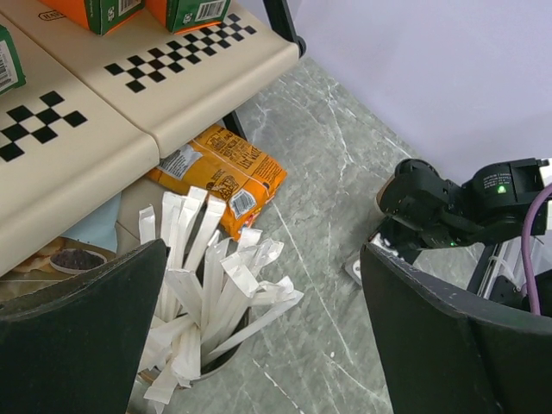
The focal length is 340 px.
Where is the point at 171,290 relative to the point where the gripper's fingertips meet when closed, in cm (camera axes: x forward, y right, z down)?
(9.6, -7.0, 4.1)

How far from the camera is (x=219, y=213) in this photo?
278mm

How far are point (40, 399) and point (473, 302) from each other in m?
0.103

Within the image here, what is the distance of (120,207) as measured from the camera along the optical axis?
439 mm

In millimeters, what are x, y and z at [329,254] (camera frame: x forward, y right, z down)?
(550, 88, 74)

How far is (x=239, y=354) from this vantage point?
425 mm

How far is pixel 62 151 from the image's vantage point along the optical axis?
23.4 cm

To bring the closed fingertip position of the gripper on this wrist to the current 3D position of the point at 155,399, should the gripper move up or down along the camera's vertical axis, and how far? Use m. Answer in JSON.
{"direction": "down", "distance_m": 0.092}

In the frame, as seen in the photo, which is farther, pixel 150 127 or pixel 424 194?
pixel 424 194

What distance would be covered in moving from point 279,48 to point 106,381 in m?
0.377

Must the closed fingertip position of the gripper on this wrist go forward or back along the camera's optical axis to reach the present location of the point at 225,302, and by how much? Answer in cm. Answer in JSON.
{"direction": "forward", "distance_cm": 11.6}

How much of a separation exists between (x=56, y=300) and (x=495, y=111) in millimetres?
821

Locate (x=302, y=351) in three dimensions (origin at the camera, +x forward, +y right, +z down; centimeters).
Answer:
(45.4, 3.7, 19.2)

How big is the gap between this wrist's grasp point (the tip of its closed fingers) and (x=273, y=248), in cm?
11.6

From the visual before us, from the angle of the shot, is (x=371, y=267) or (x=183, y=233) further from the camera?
(x=183, y=233)

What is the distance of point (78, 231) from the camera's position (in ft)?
1.216

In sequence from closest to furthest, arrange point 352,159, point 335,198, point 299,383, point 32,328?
point 32,328, point 299,383, point 335,198, point 352,159

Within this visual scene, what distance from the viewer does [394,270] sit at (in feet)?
0.353

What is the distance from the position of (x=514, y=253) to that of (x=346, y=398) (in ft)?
1.734

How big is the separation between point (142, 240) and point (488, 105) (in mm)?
734

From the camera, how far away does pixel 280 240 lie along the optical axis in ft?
1.746

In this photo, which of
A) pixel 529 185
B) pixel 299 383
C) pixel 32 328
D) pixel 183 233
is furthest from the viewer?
pixel 299 383

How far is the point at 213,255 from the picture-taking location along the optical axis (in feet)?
0.790

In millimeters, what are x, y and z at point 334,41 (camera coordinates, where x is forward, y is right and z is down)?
(819, 145, -408)

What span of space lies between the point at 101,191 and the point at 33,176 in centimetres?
4.1

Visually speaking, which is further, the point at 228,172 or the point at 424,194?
the point at 228,172

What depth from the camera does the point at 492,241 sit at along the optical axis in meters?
0.380
